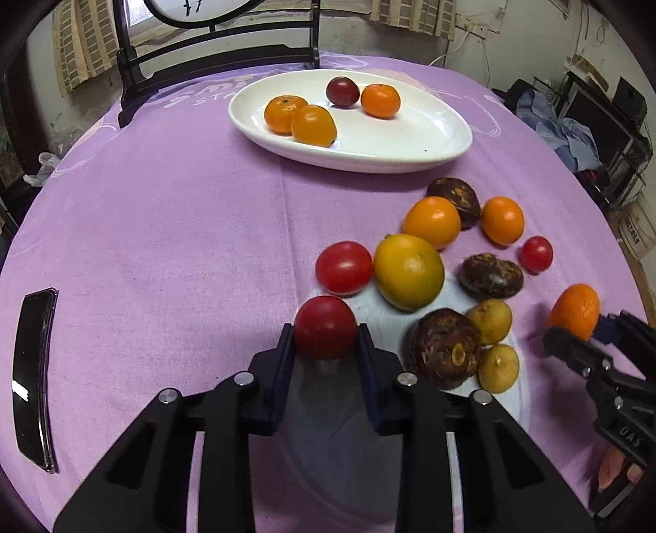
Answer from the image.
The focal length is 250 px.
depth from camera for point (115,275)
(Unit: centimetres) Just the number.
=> 13.4
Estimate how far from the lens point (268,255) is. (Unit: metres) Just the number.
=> 0.149
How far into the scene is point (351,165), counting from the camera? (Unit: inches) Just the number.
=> 6.4
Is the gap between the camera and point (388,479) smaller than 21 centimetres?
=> Yes
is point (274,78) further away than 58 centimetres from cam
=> No
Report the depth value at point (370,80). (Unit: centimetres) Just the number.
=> 27.8
